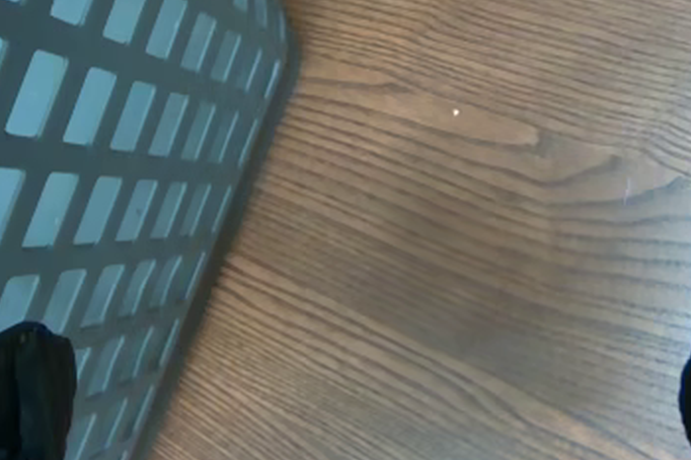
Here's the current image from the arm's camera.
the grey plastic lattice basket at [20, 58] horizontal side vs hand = left
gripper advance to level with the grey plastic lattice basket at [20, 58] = 3.9 in
